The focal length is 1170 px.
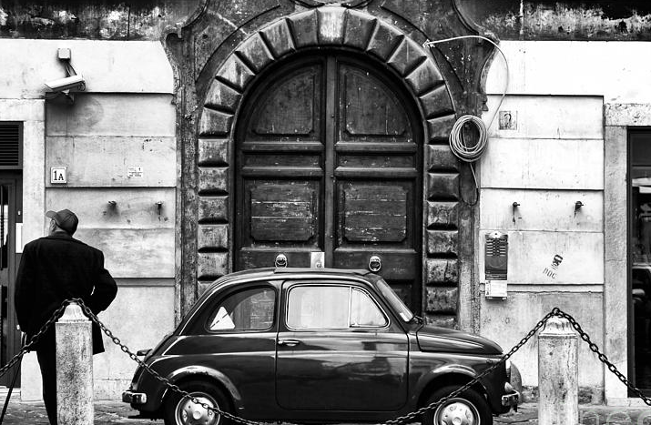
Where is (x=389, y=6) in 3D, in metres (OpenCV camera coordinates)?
(0.72, -2.33, 13.26)

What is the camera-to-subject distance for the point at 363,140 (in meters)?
13.4

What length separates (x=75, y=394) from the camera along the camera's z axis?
9.04 m

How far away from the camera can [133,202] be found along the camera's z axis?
13.0m

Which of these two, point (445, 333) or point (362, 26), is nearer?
point (445, 333)

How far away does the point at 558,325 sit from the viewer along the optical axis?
29.5ft

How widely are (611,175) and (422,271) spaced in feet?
7.81

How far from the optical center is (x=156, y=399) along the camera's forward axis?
9.65 metres

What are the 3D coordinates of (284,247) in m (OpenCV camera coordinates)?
(-0.47, 0.40, 13.25)

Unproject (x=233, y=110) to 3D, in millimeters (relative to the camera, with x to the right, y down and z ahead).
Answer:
(-1032, -1144, 13114)

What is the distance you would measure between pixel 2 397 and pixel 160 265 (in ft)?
7.53

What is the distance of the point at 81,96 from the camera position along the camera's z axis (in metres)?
13.1

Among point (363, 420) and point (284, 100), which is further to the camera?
point (284, 100)

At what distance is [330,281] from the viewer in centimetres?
991

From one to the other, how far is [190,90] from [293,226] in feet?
6.30

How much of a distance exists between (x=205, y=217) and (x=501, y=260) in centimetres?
333

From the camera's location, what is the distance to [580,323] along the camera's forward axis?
1311 cm

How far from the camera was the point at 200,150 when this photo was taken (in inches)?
513

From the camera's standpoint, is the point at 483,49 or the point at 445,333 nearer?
the point at 445,333

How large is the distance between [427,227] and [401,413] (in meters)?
3.85

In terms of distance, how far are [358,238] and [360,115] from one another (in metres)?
1.42
